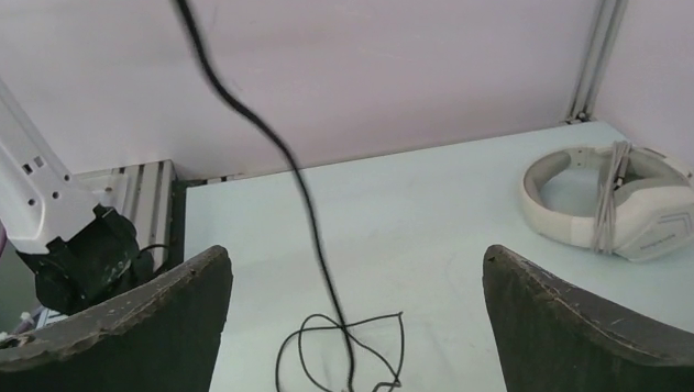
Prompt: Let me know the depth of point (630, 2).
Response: Depth: 72.2cm.

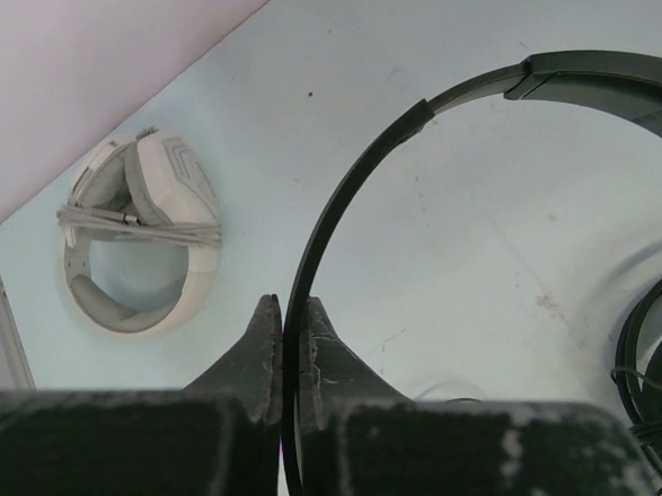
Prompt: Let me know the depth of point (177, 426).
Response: Depth: 3.2cm.

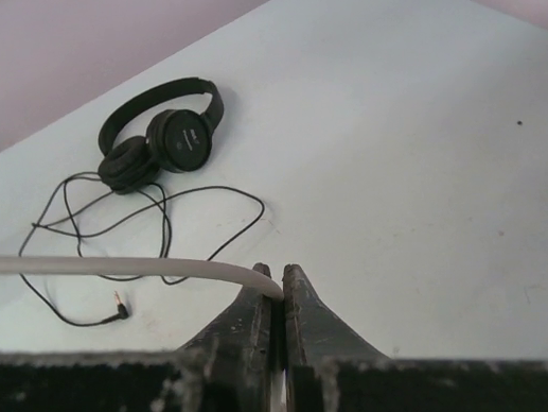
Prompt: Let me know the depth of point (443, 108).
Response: Depth: 48.2cm.

